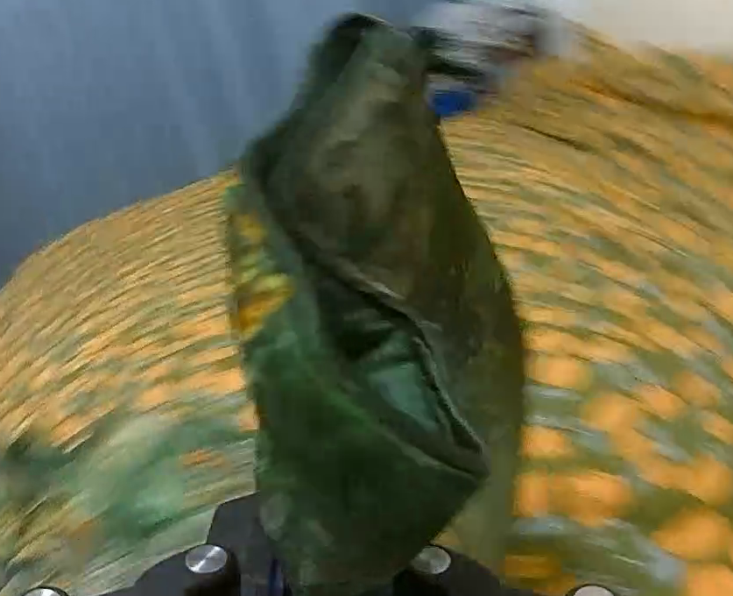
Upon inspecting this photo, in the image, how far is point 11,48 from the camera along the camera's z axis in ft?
6.205

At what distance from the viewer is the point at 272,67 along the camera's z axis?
2.227 m

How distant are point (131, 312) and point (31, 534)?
529mm

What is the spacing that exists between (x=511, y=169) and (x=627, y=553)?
2.955 feet

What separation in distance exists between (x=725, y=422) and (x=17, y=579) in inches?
24.26

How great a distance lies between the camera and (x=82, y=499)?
425mm

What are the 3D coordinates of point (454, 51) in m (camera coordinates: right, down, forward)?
(0.410, -1.095, 2.200)

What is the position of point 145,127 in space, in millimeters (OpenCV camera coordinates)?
(-986, -781, 2201)

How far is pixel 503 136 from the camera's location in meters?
1.331

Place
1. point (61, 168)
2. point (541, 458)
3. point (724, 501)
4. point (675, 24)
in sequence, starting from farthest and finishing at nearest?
point (61, 168)
point (675, 24)
point (541, 458)
point (724, 501)

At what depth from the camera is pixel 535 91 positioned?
1.332m

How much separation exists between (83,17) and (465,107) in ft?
5.877

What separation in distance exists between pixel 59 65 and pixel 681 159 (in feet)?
7.931

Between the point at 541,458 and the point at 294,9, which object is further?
the point at 294,9

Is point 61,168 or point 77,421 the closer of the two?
point 77,421

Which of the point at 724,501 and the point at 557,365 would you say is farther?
the point at 557,365

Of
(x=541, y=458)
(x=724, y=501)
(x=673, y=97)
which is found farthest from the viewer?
(x=673, y=97)

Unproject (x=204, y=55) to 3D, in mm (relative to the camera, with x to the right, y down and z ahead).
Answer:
(-698, -1083, 2135)

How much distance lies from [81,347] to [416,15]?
7.188 feet

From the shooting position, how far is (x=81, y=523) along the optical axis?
394mm

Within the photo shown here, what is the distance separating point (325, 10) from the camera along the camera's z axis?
2.146 meters

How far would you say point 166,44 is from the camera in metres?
2.075

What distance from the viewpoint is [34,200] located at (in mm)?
2225
